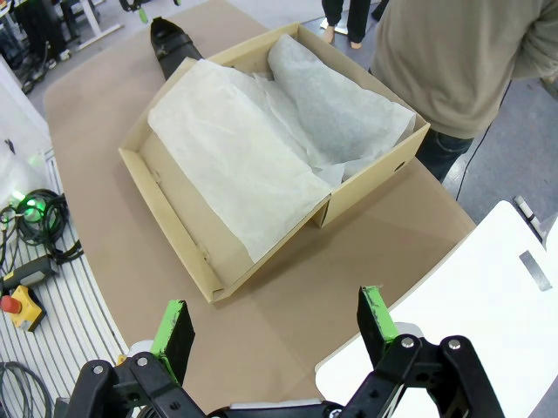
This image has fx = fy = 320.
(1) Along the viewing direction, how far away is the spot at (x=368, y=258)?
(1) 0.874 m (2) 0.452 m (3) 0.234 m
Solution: 2
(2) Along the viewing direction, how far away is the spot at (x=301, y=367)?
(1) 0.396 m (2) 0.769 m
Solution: 1
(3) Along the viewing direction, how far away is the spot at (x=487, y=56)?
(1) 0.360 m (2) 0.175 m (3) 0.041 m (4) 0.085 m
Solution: 1
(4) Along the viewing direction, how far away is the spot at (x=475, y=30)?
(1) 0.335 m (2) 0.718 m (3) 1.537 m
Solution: 1
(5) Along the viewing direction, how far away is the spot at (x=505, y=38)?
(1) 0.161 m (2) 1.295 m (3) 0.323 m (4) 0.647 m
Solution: 3
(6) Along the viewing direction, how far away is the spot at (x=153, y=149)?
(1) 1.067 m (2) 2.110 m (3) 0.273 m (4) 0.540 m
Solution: 4
